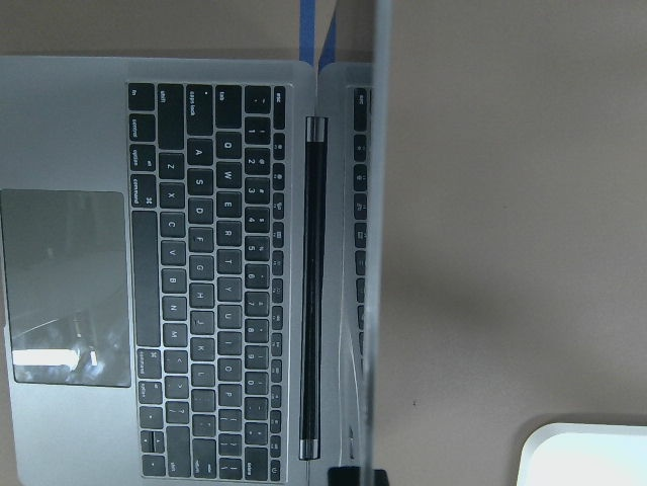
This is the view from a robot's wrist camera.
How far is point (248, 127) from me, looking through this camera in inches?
roughly 11.8 inches

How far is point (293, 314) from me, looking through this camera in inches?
roughly 12.5 inches

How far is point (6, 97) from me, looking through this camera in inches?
roughly 11.9 inches

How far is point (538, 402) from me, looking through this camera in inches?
roughly 13.6 inches

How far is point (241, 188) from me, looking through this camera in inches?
roughly 12.0 inches

